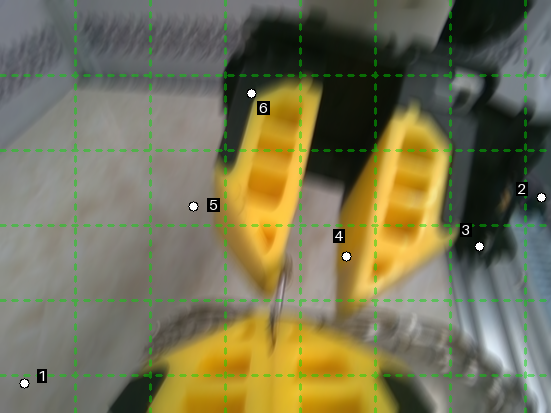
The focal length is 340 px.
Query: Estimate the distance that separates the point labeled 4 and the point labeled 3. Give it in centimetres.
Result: 36.9cm
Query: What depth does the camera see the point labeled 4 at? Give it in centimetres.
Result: 11.0cm
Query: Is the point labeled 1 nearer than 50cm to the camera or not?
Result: yes
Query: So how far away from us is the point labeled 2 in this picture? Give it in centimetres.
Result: 45.7cm
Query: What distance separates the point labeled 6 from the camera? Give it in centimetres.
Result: 10.6cm
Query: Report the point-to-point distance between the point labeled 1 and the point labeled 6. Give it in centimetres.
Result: 37.8cm
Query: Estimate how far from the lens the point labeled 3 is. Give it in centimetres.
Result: 40.0cm
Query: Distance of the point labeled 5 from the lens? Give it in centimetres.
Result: 47.6cm
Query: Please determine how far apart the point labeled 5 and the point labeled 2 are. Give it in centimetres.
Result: 47.9cm
